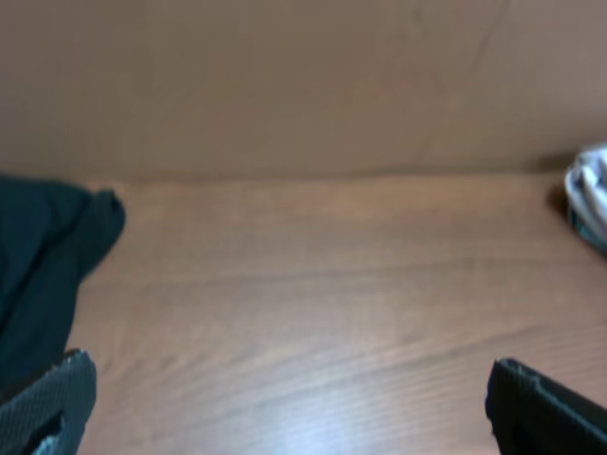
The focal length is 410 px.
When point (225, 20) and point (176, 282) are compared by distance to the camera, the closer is point (225, 20).
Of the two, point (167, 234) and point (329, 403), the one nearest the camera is point (329, 403).
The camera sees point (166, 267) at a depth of 19.0 inches.
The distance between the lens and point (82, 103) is 17.3 inches.
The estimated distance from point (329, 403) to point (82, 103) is 16.2 inches.
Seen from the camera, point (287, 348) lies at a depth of 17.5 inches.
